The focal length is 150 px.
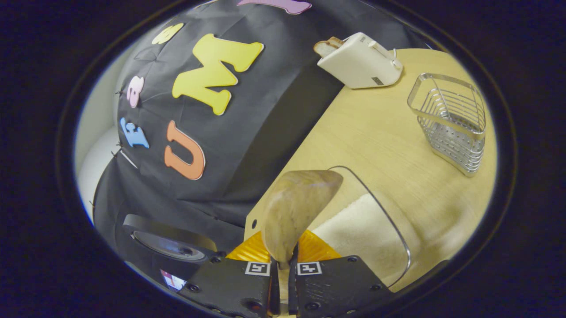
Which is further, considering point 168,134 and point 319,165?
point 168,134

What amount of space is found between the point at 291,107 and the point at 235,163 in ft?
1.225

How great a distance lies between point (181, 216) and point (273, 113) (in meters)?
0.916

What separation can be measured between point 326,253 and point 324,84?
56.1cm

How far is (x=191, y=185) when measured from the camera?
30.02 inches

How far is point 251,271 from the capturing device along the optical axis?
0.060m

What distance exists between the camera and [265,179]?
734 mm

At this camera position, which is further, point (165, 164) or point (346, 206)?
point (165, 164)

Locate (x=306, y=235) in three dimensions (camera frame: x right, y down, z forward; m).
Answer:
(0.023, 0.062, 0.113)

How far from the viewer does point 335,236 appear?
237mm

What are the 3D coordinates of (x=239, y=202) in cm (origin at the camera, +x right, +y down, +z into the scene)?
(-25.4, 21.1, 86.9)

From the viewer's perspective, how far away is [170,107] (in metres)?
0.470

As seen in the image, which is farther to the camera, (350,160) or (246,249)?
(350,160)

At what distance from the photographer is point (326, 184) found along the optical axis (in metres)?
0.076

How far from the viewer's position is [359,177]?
262mm

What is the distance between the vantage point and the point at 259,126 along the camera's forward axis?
0.540 meters

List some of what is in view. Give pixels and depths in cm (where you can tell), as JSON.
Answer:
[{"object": "rice", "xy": [353, 229]}, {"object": "spoon", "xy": [294, 207], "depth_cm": 7.4}]

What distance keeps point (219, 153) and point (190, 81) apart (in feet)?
1.344
